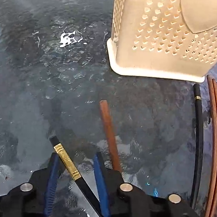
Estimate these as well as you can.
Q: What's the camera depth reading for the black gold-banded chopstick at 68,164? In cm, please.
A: 12.3 cm
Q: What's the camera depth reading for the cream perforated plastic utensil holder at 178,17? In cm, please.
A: 10.9 cm
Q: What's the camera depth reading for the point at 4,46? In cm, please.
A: 17.7 cm
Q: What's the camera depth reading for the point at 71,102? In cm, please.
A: 15.3 cm
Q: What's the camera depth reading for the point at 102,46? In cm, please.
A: 19.6 cm
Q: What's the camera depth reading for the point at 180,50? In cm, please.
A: 14.5 cm
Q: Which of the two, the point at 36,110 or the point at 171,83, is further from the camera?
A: the point at 171,83
